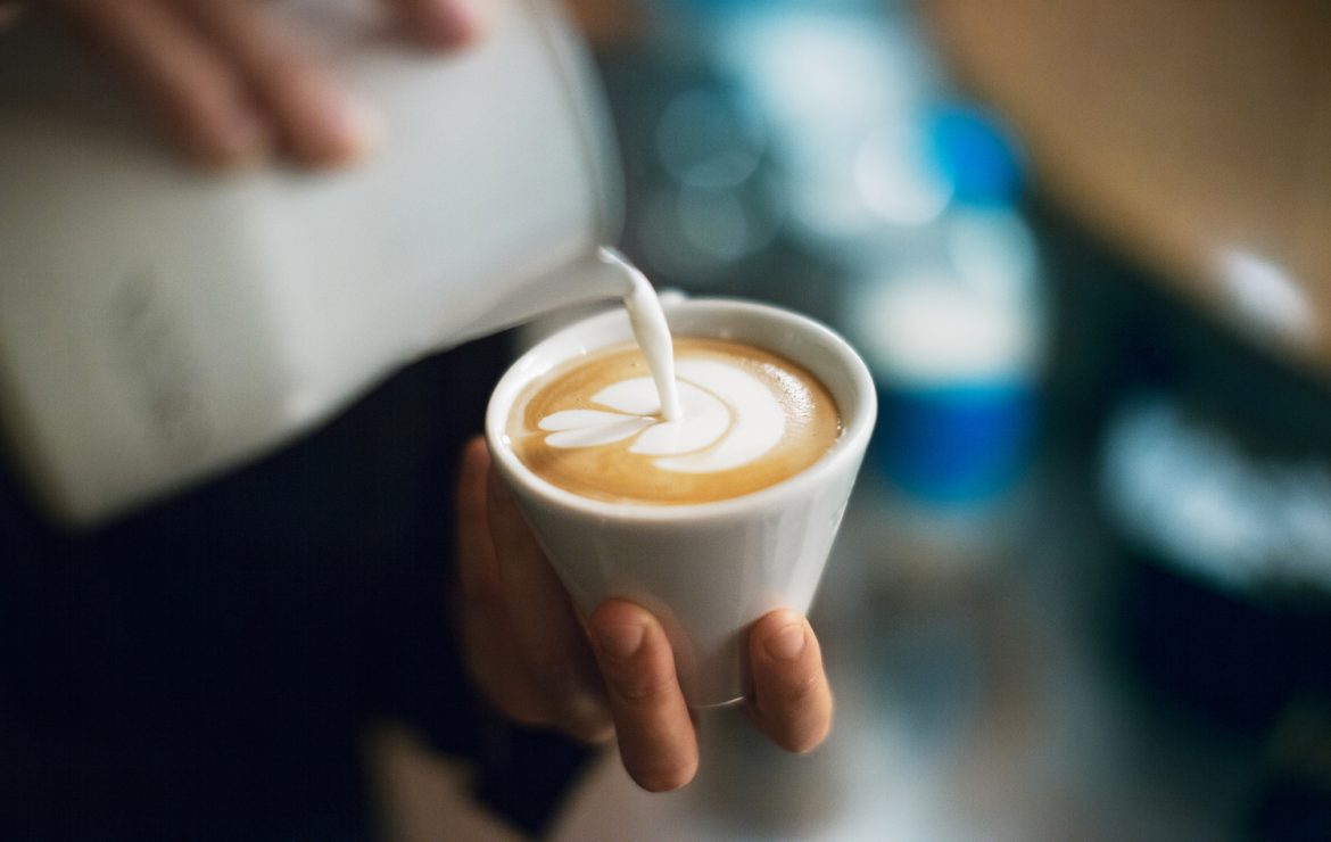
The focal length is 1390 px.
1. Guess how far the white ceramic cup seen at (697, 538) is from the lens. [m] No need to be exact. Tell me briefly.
The range from the camera to the white ceramic cup seen at (697, 538) is 0.28 m.
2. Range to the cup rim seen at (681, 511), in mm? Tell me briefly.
The z-distance from the camera to the cup rim seen at (681, 511) is 275 mm.
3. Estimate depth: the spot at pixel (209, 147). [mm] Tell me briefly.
The spot at pixel (209, 147) sits 301 mm from the camera.
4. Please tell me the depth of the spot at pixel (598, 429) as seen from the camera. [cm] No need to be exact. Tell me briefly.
The spot at pixel (598, 429) lies at roughly 31 cm from the camera.
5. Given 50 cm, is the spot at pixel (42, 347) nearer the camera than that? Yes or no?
Yes
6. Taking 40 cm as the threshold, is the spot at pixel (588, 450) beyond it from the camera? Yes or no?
No
